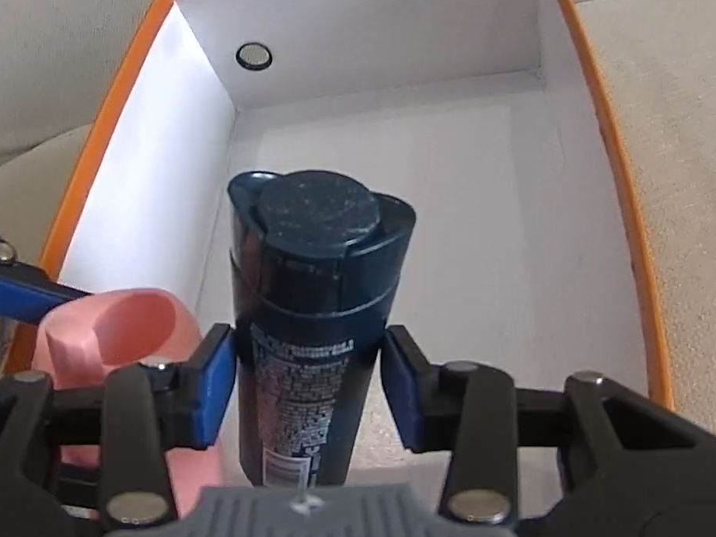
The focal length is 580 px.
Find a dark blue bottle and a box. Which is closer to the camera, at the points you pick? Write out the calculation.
Dark blue bottle: pixel (317, 258), depth ≈ 10.2 cm
Box: pixel (434, 68), depth ≈ 38.8 cm
Depths: 10.2 < 38.8
Closer: dark blue bottle
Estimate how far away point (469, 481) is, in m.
0.063
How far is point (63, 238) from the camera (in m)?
0.249
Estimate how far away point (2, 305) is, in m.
0.193
